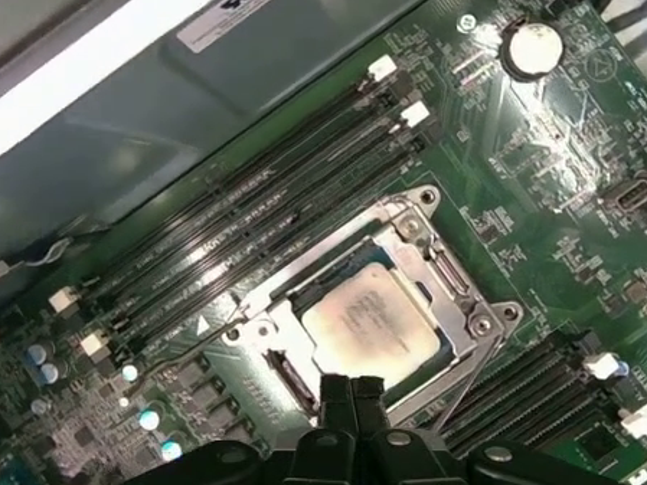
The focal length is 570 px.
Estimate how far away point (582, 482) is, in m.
0.10
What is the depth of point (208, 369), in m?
0.23
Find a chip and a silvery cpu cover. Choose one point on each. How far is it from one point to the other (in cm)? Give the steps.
Chip: pixel (371, 320), depth ~ 21.6 cm
Silvery cpu cover: pixel (437, 251), depth ~ 21.8 cm
Offset in the image plane ~ 3.6 cm
Depth offset = 21.8 - 21.6 = 0.2 cm
Total distance = sqrt(offset in the image plane**2 + depth offset**2) = sqrt(3.6**2 + 0.2**2) = 3.6 cm
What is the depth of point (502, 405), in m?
0.22
